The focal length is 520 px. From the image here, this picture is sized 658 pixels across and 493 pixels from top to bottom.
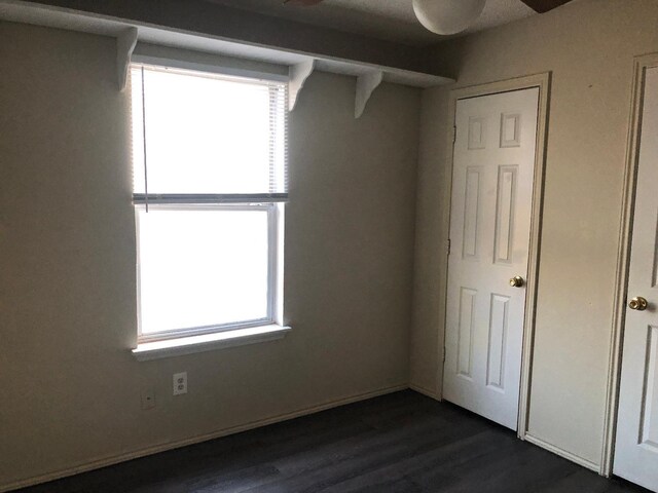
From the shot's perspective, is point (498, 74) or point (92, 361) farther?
point (498, 74)

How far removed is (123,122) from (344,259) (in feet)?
5.07

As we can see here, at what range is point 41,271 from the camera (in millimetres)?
2418

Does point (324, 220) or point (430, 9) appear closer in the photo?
point (430, 9)

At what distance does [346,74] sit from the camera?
322 cm

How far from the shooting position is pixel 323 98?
3176mm

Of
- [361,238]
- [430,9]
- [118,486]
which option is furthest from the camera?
[361,238]

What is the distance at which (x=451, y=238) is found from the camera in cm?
343

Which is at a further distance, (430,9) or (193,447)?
(193,447)

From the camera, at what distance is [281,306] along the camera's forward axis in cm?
316

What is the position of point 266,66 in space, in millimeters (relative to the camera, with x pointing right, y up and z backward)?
(-349, 1012, -2938)

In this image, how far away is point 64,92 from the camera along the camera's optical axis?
2.40 meters

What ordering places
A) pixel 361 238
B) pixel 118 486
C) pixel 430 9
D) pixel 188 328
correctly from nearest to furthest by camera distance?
pixel 430 9
pixel 118 486
pixel 188 328
pixel 361 238

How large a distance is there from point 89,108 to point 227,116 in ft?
2.28

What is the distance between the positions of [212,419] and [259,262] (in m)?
0.93

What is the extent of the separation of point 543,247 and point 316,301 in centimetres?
137

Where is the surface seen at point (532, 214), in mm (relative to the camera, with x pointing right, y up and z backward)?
(1138, 181, -2934)

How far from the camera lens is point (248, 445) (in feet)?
9.49

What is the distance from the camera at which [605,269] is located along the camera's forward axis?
2629 millimetres

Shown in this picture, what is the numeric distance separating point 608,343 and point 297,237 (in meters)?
1.76

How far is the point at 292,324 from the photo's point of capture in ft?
10.5

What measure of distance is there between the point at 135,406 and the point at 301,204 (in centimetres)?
144

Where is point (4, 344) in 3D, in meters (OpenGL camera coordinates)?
(-1.46, -0.44, -2.36)
